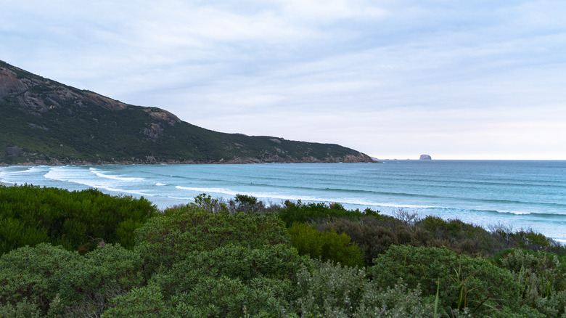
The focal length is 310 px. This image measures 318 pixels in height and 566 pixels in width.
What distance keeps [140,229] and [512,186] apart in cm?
5784

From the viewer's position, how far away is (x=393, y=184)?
50375mm

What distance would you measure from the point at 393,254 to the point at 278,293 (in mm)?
1691

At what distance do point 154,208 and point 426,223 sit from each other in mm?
7640

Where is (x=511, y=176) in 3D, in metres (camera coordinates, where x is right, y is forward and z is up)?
(52.90, 71.94, -3.94)

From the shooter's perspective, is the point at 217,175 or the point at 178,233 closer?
the point at 178,233

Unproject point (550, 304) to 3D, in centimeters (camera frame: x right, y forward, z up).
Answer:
(254, 295, -138)

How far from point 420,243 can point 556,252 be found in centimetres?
490

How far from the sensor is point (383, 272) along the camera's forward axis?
344cm

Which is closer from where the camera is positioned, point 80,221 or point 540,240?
point 80,221

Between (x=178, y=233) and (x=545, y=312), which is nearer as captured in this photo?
(x=545, y=312)

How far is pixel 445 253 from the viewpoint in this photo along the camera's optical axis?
3.48 metres

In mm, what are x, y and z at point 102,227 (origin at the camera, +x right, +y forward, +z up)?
(-3674, 6344, -1397)

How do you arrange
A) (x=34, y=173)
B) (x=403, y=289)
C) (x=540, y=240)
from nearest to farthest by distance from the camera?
(x=403, y=289) → (x=540, y=240) → (x=34, y=173)

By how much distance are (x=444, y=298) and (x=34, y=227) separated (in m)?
6.17

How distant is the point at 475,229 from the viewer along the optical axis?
9656mm

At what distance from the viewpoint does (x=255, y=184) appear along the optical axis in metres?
47.3

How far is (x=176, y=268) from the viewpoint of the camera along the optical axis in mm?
3150

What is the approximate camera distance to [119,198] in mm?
8172

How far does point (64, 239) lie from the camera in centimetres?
560

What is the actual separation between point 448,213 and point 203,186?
30.7 meters

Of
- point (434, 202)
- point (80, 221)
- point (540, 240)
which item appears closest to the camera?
point (80, 221)

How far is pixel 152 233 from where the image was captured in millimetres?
4402
